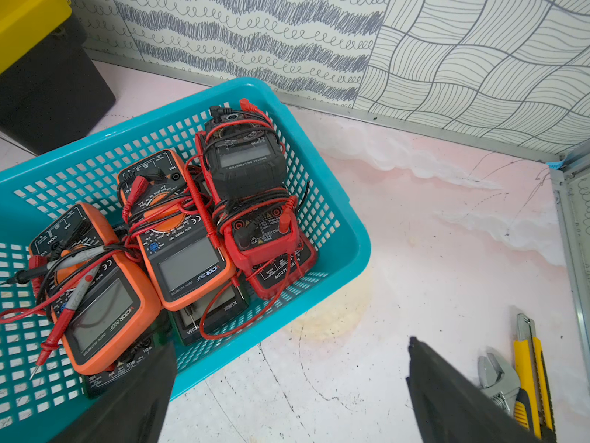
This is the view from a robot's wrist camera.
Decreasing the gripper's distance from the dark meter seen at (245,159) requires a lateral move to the left.
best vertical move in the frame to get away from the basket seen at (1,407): up
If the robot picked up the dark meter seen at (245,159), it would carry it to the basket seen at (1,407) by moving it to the left in the frame.
